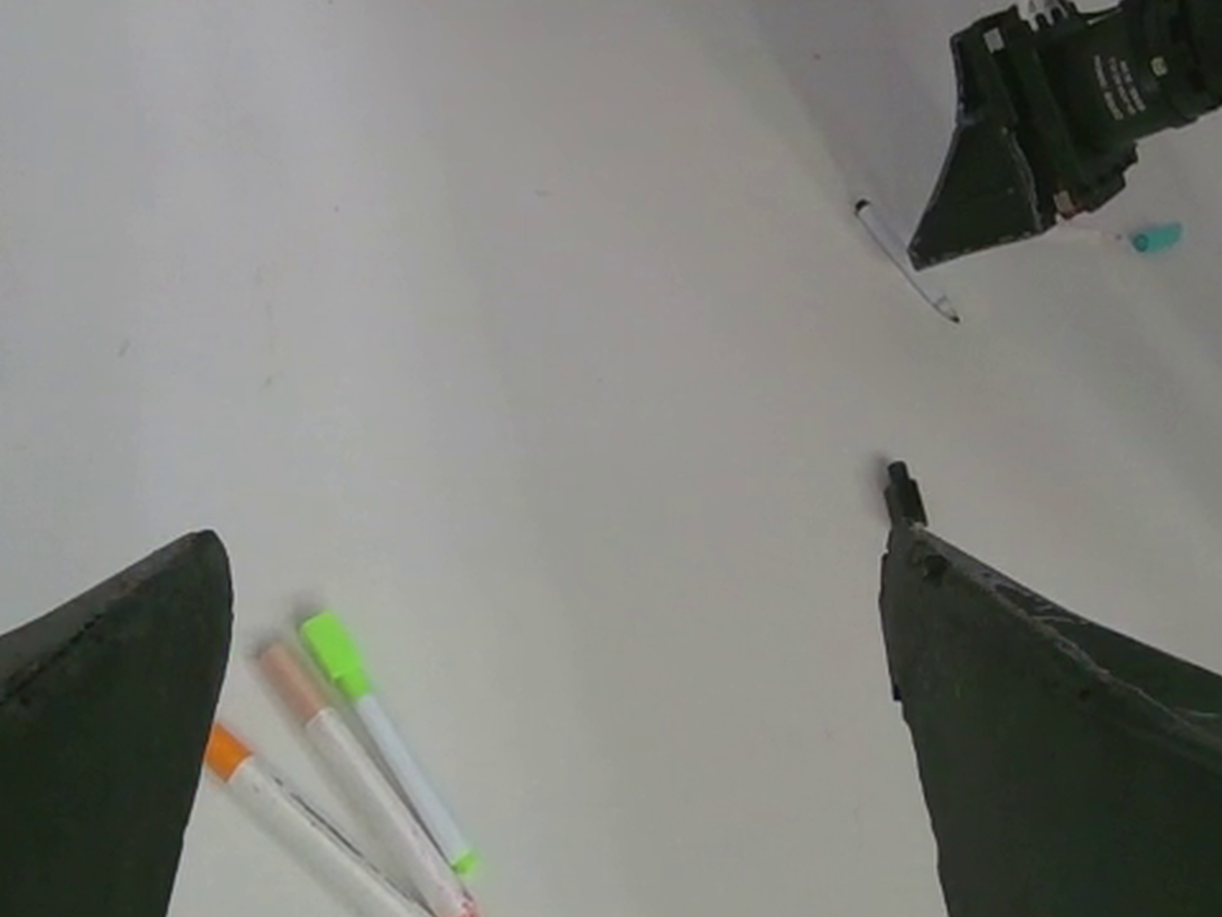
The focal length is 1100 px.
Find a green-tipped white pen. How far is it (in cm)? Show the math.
Position in the image: (327, 632)
Opposite edges: (313, 616), (472, 871)
Apparent span = sqrt((472 - 313)**2 + (871 - 616)**2) = 301 px
Physical span ~ 10.7 cm
Distance from the camera = focal length * physical span / apparent span = 1100 * 10.7 / 301 = 39.1 cm
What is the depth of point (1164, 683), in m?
0.09
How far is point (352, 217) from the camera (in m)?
0.52
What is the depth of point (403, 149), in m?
0.55
